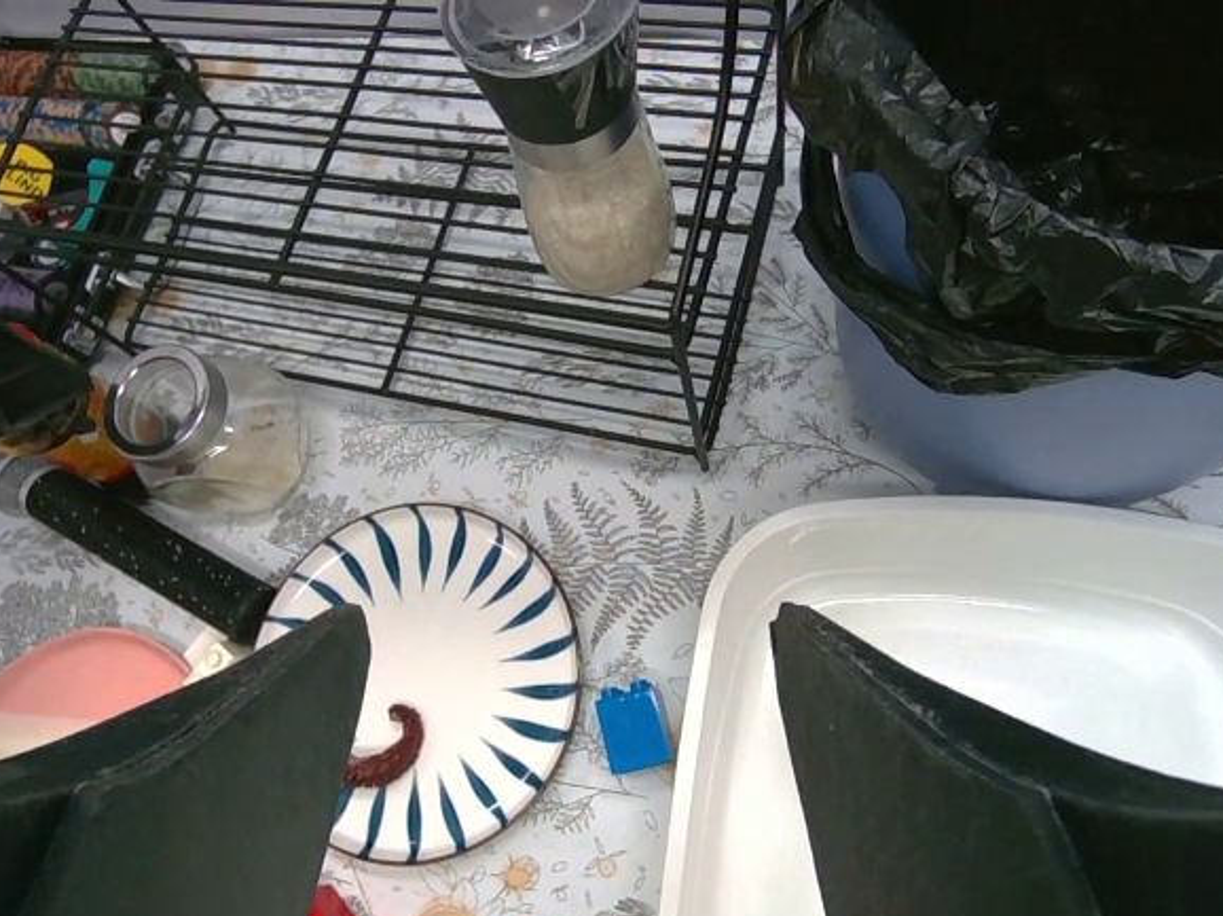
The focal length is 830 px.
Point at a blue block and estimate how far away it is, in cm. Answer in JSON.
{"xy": [633, 720], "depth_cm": 42.2}
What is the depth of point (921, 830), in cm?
8.6
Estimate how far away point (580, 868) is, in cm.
43.9
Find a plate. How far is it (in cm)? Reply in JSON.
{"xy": [464, 608], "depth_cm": 48.5}
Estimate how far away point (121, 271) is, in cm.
60.6
